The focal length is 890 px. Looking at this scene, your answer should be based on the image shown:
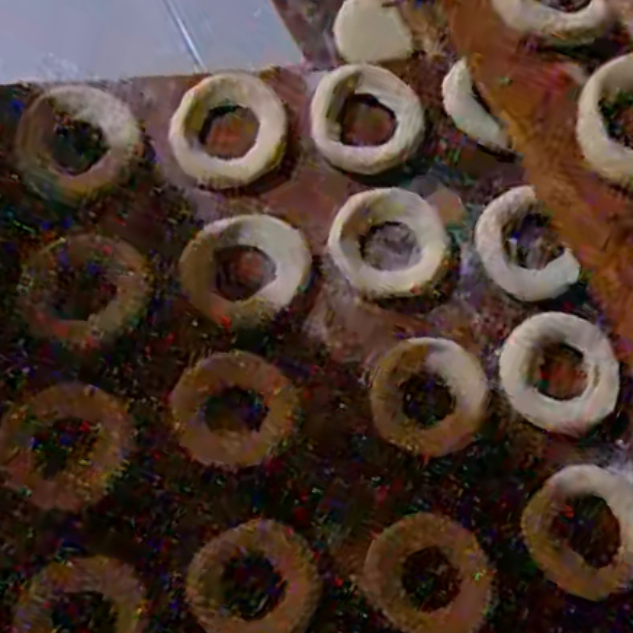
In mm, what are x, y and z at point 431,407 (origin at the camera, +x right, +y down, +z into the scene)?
(76, 60, 583)

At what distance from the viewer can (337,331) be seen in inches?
23.46

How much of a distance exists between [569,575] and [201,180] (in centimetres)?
35.5

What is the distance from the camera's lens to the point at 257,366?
1.933 feet

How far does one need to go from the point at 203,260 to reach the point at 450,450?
207mm

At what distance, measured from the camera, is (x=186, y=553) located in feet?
1.770

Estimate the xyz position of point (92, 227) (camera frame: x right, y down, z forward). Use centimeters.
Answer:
(-14.7, -5.8, 59.6)

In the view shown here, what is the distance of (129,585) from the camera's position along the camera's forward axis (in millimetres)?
521

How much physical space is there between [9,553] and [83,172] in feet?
0.825

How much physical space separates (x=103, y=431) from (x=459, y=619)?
0.251 meters

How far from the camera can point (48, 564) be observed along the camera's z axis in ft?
1.699

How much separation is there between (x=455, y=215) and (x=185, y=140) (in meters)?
0.192

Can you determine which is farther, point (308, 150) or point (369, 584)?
point (308, 150)

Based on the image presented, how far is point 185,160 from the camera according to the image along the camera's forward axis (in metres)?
0.621

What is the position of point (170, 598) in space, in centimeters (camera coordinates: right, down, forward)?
(-8.7, 16.8, 52.2)

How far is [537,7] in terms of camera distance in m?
0.525

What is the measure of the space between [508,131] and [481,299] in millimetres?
119

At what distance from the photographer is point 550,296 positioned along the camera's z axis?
0.603 metres

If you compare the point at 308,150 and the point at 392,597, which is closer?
the point at 392,597

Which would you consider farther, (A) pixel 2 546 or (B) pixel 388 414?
(B) pixel 388 414

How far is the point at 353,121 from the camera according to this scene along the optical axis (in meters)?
0.634
